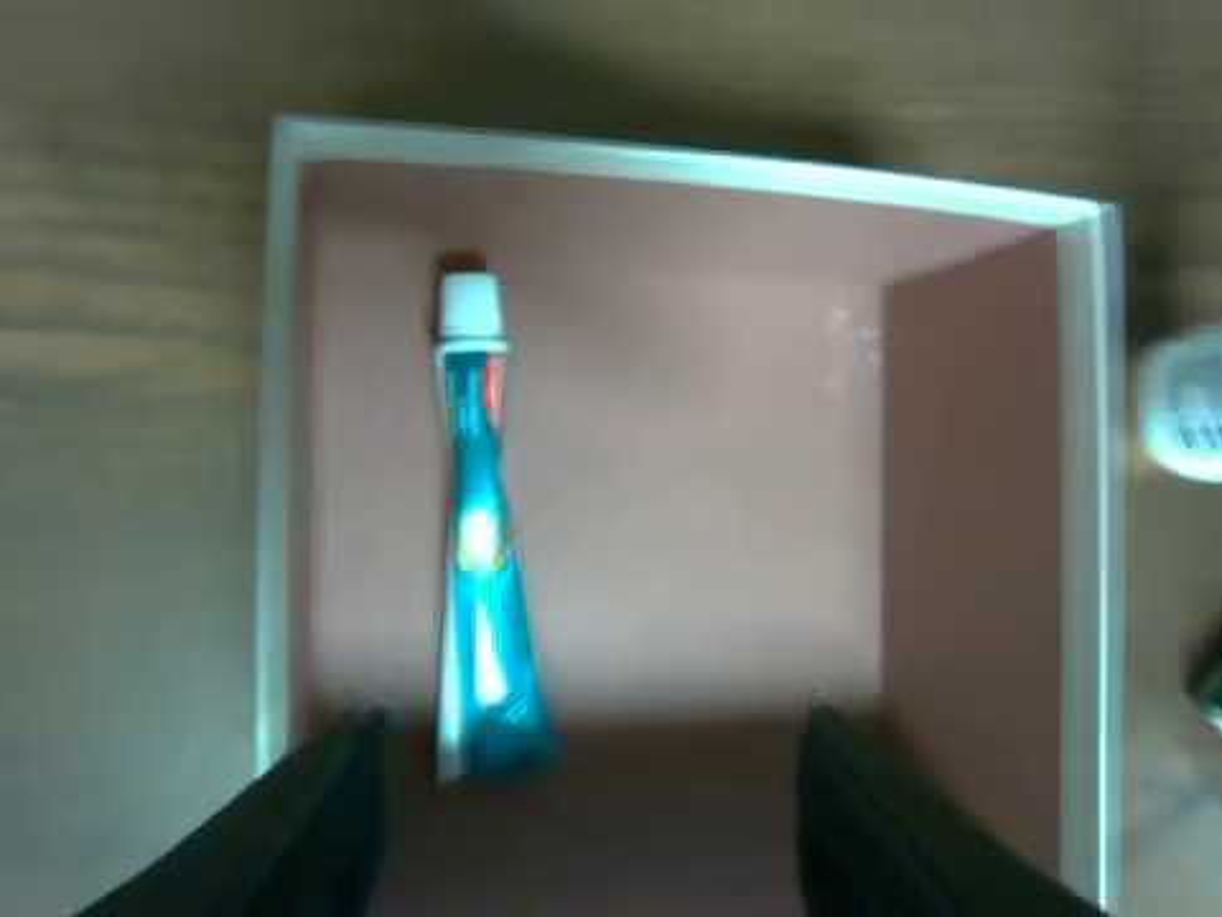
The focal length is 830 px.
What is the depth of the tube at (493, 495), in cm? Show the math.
Actual size ~ 15.4 cm
Edge pixels: (493, 276), (493, 775)
Size in pixels = 775 - 276 = 499 px
Depth = focal length * actual size / size in pixels = 830 * 15.4 / 499 = 25.6 cm
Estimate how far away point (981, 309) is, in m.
0.235
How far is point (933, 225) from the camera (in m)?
0.211
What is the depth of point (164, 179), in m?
0.240
